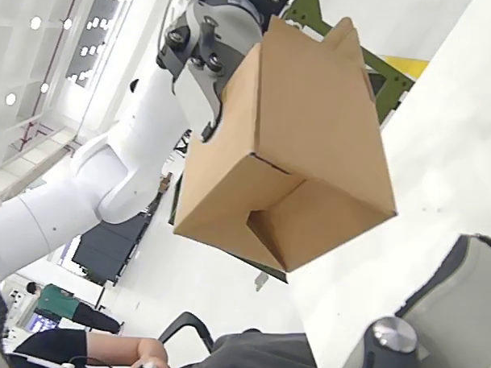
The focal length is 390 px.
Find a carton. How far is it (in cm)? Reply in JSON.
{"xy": [292, 177], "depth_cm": 17.9}
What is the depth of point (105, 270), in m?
4.741
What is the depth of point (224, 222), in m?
0.220
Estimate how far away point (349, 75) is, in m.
0.219
